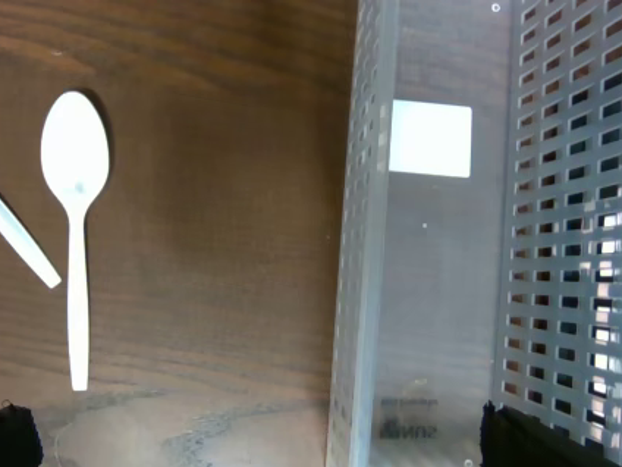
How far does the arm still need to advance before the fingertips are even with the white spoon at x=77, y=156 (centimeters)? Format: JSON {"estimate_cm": 20.5}
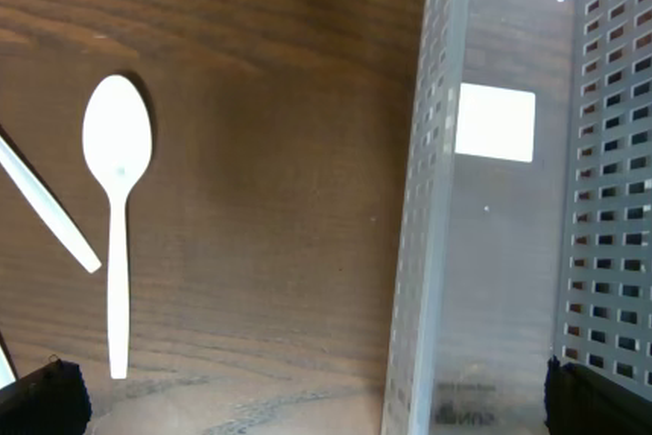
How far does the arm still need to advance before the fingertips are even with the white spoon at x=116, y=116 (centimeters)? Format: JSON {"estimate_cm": 20.9}
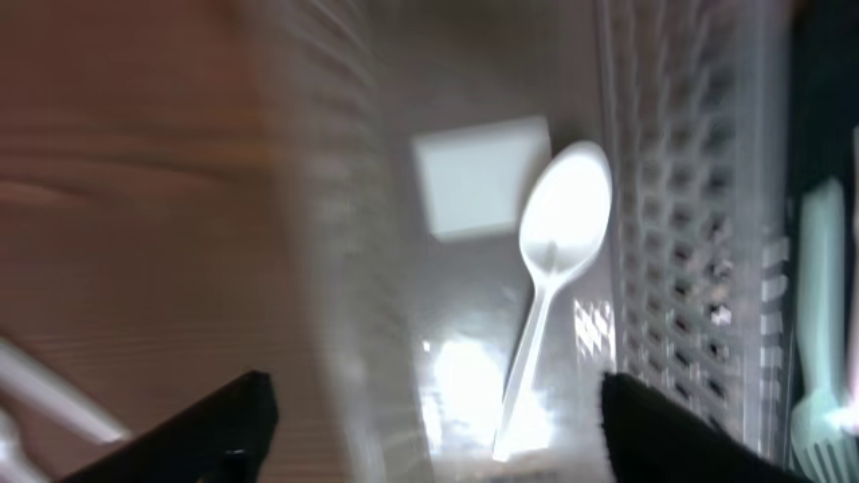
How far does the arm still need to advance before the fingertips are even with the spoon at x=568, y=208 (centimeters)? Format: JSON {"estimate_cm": 11.8}
